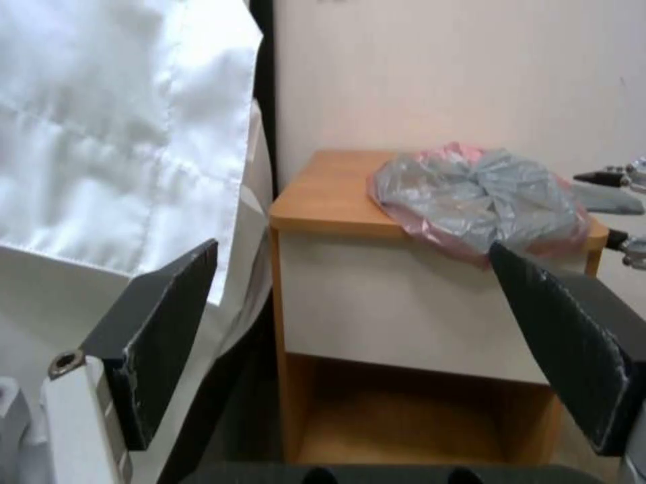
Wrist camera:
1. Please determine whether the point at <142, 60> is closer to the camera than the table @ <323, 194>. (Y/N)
Y
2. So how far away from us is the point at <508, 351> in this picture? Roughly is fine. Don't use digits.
Forty-one centimetres
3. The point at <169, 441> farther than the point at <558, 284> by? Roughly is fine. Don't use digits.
Fifteen centimetres
